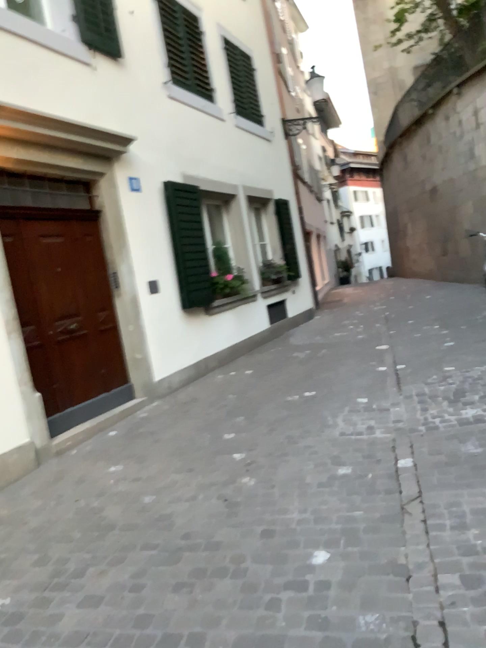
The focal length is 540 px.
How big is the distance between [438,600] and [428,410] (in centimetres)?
223

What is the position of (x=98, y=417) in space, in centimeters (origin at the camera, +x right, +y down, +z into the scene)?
(-132, 93, 499)

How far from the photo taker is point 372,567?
2.29 meters

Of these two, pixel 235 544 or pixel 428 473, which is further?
pixel 428 473

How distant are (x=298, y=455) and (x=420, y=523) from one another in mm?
1176

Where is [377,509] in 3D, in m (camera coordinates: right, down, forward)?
(0.70, 0.99, 2.79)

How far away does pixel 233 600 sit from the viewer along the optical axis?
221 centimetres

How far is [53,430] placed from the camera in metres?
4.61

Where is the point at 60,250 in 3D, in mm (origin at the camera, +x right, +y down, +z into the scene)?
(-1623, -595, 4863)

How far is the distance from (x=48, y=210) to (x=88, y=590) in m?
3.35

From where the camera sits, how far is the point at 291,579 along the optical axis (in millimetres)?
2285

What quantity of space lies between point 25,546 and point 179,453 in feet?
4.29

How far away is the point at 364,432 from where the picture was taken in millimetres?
3918

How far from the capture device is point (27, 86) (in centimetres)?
443

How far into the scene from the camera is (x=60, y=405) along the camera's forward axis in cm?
475

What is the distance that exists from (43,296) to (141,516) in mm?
2352

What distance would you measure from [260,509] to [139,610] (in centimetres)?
91

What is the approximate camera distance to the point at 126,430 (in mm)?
4625

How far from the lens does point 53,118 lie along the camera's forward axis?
4453 millimetres
